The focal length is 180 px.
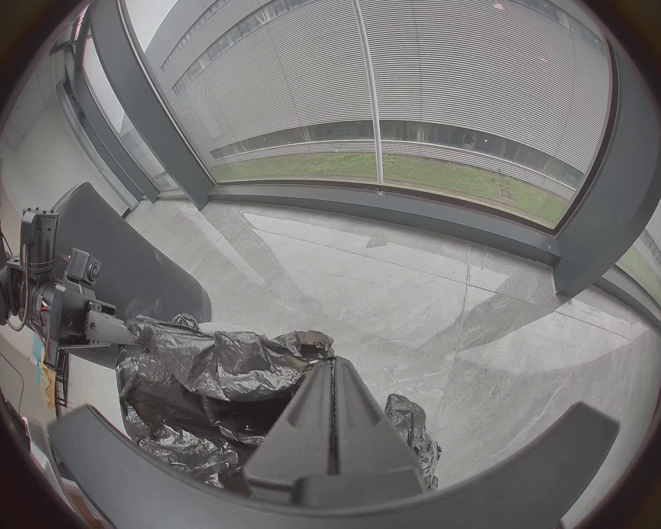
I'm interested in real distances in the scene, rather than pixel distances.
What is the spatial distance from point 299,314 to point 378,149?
441 millimetres

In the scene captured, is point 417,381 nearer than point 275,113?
Yes

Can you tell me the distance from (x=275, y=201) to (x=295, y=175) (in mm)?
118

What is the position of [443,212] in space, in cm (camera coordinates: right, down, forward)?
(28.0, -13.0, 38.4)

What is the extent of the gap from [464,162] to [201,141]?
0.986m

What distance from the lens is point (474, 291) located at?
0.312 metres

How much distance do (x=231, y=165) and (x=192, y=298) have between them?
61.0 cm

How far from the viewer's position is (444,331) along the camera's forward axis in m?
0.291

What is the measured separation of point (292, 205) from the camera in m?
0.590

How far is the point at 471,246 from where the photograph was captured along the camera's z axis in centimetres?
36.7

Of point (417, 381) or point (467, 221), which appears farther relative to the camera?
point (467, 221)

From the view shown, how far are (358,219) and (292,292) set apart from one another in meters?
0.269

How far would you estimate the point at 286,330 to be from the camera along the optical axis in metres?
0.374

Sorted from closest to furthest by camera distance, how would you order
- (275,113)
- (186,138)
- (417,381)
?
1. (417,381)
2. (275,113)
3. (186,138)

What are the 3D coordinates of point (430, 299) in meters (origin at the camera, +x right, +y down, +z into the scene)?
(0.205, 0.068, 0.331)

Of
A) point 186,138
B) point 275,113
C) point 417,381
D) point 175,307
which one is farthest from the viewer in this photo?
point 186,138

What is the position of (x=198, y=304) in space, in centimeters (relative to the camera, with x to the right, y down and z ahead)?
(-33.5, 9.9, 39.2)

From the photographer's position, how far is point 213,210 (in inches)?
30.30

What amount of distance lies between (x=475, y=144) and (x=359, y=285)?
40.6 cm

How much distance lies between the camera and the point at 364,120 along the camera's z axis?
345 millimetres

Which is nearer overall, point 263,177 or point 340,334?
point 340,334

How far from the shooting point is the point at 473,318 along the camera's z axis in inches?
11.25

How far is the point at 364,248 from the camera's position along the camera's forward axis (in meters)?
0.435
